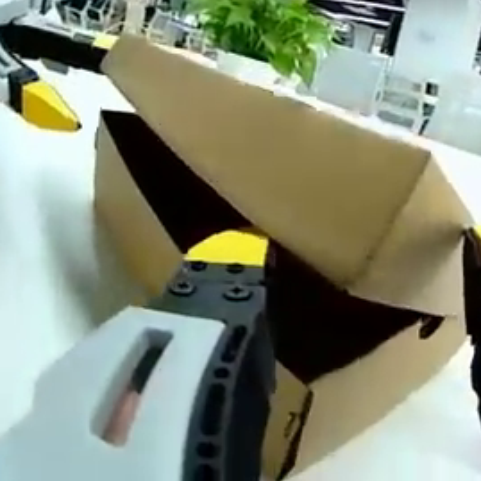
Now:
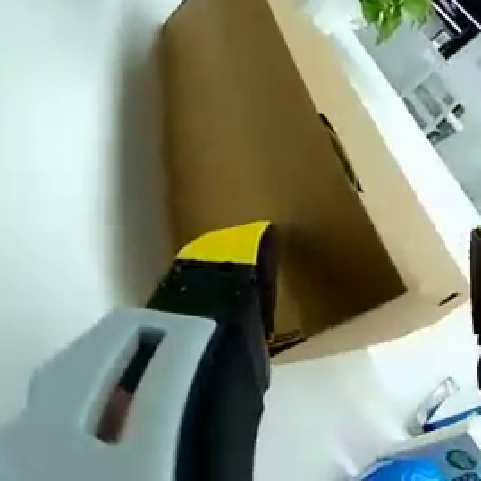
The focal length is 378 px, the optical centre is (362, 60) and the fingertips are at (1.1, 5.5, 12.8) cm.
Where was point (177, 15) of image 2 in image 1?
[97, 182]
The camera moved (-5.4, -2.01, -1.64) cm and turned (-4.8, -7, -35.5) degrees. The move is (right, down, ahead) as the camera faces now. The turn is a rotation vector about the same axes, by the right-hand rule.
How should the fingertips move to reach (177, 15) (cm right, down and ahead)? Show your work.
Match in image 1: (97, 182)
Lens distortion: too large to triangulate
Estimated depth ≈ 29.6 cm
Right of the camera ≈ -15.9 cm
Down from the camera ≈ -3.9 cm
From the fingertips = (right, down, depth) − fingertips = (-15.9, -3.9, 29.6) − (1.1, 5.5, 12.8) = (-17.0, -9.4, 16.8) cm
Between the fingers? no
